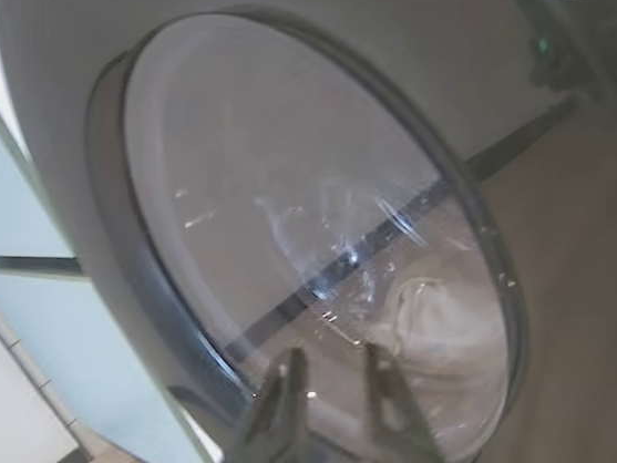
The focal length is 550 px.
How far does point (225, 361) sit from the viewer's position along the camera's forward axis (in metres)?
0.434

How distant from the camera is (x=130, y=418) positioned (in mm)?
788

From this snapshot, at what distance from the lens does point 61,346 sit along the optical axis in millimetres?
823

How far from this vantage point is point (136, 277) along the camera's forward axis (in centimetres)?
43.2

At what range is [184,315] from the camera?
44.0cm

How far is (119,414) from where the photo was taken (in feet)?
2.690

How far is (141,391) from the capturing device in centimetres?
68.0
